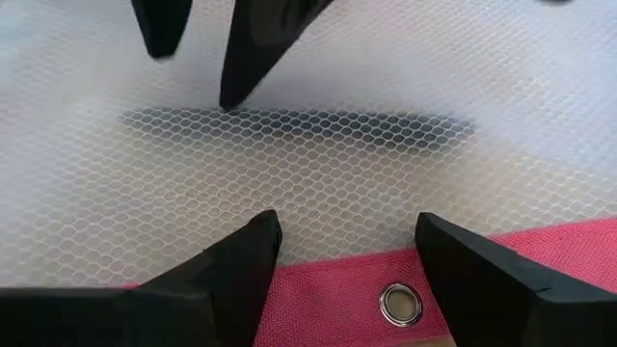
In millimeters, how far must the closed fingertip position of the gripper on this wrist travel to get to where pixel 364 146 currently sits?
33

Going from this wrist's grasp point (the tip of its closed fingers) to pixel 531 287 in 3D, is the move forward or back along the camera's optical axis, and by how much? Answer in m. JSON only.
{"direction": "back", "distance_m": 0.052}

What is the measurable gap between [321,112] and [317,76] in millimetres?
21

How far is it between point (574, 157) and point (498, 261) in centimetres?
7.6

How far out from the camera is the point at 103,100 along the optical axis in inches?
5.17

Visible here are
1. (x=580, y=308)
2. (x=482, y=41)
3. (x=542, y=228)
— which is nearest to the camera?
(x=580, y=308)

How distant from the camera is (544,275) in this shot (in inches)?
2.51

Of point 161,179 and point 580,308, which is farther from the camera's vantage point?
point 161,179

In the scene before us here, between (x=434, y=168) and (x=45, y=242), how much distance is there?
0.138 m

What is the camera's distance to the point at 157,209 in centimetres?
11.0

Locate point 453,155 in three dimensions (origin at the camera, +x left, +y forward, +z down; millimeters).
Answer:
(-53, 115, -8)

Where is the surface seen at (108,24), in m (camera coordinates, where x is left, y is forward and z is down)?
(0.100, 0.152, -0.075)

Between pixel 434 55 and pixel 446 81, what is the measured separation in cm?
1.7

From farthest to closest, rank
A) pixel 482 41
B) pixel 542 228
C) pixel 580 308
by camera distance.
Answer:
pixel 482 41 → pixel 542 228 → pixel 580 308

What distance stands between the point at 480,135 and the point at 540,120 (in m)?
0.026

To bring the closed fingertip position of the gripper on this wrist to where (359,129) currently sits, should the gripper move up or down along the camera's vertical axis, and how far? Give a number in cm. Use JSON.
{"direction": "up", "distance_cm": 3.7}

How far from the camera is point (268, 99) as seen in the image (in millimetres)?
127

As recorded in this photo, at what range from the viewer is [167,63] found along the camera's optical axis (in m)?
0.140

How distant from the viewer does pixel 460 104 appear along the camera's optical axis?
0.125 metres

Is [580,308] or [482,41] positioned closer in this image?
[580,308]

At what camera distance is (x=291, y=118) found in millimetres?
123

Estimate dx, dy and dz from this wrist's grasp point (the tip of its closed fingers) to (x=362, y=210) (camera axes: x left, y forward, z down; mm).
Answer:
(-7, -3, -7)

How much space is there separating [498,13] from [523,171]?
9.1cm

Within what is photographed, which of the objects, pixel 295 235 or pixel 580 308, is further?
pixel 295 235

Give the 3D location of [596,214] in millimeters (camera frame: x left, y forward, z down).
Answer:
(-97, 105, 13)

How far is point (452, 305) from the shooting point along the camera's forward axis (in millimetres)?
77

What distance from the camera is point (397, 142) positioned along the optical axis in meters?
0.118
